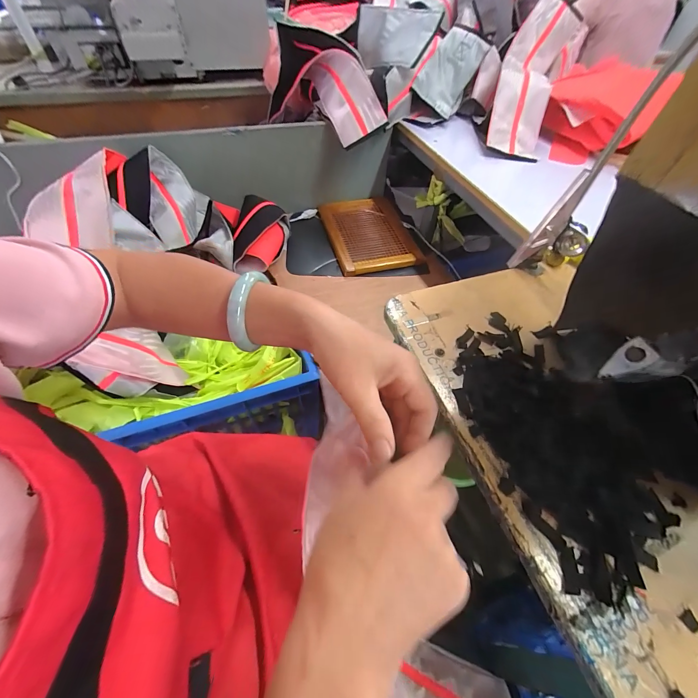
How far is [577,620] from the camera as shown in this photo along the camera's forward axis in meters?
0.24

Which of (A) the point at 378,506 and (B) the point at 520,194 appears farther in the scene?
(B) the point at 520,194

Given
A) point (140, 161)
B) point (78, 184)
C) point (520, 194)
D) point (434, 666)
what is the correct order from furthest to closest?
point (520, 194), point (140, 161), point (78, 184), point (434, 666)

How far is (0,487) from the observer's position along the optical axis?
17.1 centimetres

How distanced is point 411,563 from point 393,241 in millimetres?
855

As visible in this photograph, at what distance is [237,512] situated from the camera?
443 mm

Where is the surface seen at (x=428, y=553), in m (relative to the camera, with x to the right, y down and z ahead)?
(0.042, 0.107, 0.160)

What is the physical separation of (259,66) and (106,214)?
2.512 feet

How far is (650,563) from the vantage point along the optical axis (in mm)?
269

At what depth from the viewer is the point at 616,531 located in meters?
0.28

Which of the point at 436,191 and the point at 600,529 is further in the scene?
the point at 436,191

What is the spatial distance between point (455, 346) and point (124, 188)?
0.82 meters

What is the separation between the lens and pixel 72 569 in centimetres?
15.2

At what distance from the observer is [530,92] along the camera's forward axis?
0.76m

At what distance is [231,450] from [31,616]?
0.39 meters

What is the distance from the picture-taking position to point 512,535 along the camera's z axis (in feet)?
0.92

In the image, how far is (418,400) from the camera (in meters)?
0.23

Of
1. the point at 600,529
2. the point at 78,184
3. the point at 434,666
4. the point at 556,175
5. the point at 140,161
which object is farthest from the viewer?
the point at 556,175

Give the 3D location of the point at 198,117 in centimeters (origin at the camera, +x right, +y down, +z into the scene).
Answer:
(-46.0, -70.8, 93.2)

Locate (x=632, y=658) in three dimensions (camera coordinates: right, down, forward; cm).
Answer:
(21.6, 23.7, 23.2)

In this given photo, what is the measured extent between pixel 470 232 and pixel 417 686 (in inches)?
45.36

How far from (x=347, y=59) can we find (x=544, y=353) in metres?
0.86

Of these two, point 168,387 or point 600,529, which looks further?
point 168,387
